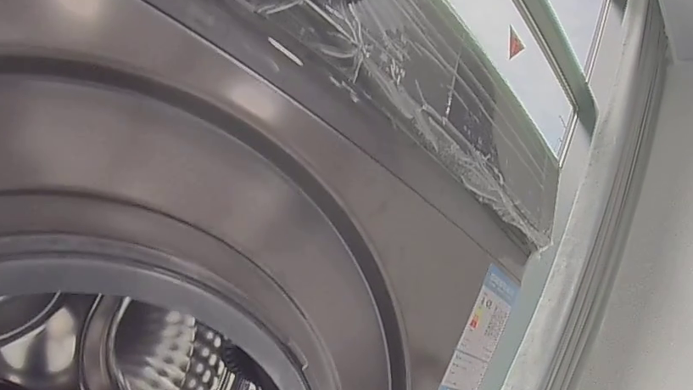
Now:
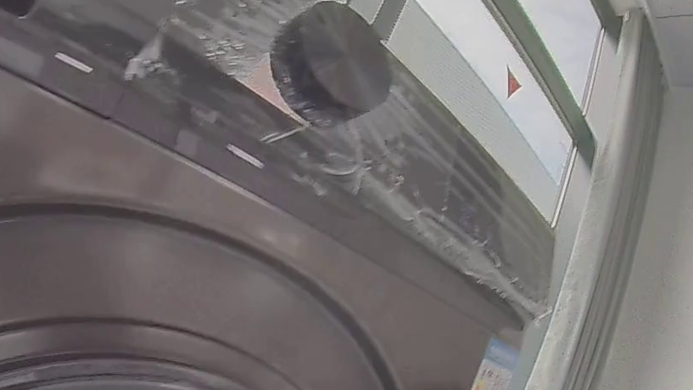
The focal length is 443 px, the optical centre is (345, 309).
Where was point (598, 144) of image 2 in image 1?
[599, 112]
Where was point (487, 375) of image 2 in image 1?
[485, 304]
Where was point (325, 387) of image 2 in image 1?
[318, 295]
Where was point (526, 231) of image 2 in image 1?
[529, 156]
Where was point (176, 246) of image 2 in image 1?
[162, 116]
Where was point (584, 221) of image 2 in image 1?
[582, 188]
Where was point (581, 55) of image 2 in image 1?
[585, 26]
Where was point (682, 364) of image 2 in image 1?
[673, 338]
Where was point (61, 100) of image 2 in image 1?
out of view
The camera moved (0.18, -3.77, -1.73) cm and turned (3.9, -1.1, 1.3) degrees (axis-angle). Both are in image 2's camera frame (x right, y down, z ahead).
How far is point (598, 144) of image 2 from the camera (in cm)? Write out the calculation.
Same point in image 1: (599, 112)
Lens distortion: too large to triangulate
Depth by eye ≈ 182.6 cm
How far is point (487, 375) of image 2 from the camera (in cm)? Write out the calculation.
Same point in image 1: (485, 304)
Lens distortion: small
Corrected for the turn = (485, 304) rotated by (-3.9, 1.1, -1.3) degrees = (495, 331)
Parallax in y = 331 - 375 = -44 px
Pixels from centre = 331 - 309 = 22 px
Depth = (focal length * move down - pixels from centre * move ahead) / parallax = (443 * (-3.77) - 22 * (-1.73)) / (-44) = (-1670.11 - (-38.06)) / (-44) = -1632.05 / (-44) = 37.1 cm
